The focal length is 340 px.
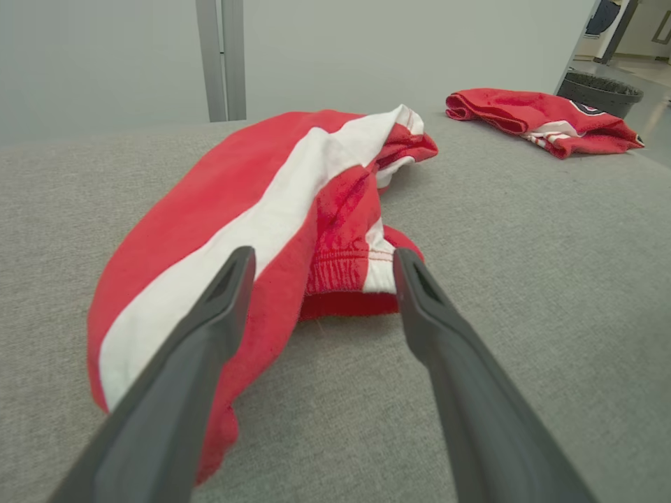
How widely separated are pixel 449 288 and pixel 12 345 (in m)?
0.233

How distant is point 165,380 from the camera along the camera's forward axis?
6.3cm

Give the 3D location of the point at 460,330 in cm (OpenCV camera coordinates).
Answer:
(2.8, 1.8, 8.0)

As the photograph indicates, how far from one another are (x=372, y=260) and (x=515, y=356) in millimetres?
105

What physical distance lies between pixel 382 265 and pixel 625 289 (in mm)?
206

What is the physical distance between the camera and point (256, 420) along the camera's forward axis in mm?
146

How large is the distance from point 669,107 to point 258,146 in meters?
3.211

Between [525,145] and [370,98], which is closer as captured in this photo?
[525,145]

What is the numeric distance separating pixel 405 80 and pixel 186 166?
2.278 feet

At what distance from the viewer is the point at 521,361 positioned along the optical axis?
0.626 feet

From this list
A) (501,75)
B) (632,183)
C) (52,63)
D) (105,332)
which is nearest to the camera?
(105,332)

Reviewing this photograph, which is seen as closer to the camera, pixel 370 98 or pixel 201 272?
pixel 201 272

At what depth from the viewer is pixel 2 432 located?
0.125 meters

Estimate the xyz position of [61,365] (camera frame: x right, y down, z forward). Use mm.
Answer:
(-125, 52, 146)

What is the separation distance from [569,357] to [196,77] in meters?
0.679

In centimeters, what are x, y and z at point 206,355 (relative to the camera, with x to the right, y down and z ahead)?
(-2.8, 2.2, 7.2)

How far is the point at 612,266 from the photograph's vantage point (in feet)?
0.860

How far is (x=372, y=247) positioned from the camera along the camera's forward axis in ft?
0.517

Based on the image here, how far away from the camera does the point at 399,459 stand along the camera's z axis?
0.147 m

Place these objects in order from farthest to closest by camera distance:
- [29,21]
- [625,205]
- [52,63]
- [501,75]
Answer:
[501,75] → [52,63] → [29,21] → [625,205]

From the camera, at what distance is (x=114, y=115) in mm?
580

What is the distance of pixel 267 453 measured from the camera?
13.9 cm

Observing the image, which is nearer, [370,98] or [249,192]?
[249,192]
